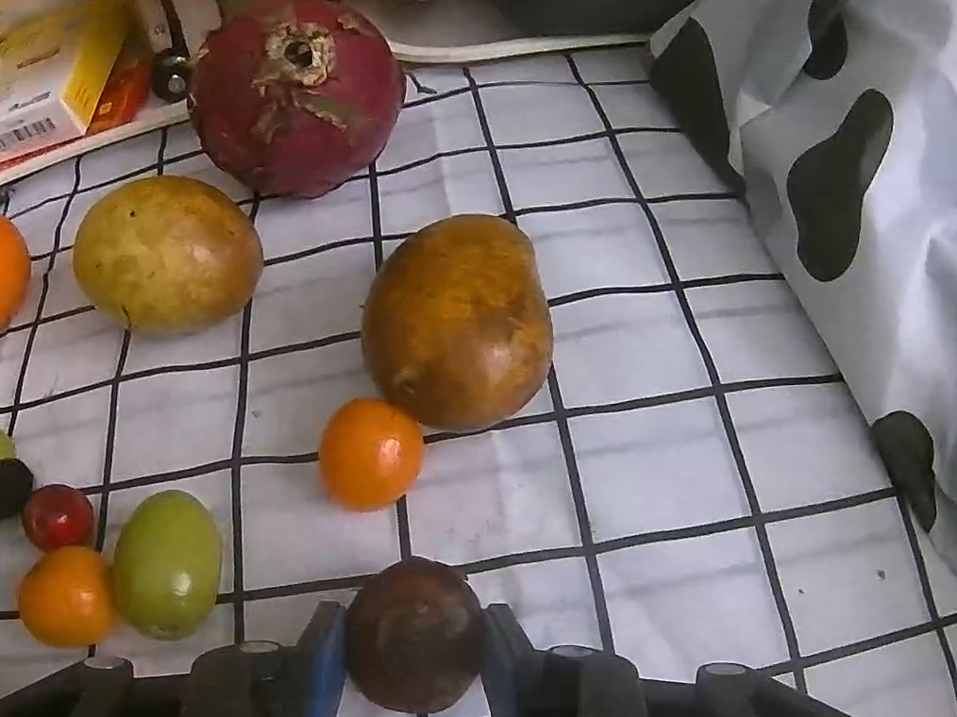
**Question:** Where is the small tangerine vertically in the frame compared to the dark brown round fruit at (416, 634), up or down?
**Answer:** Up.

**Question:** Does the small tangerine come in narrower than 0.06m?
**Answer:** Yes.

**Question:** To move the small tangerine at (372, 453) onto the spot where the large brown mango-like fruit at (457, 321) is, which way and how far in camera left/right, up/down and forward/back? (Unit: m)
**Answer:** Right by 0.021m, up by 0.032m, back by 0.007m.

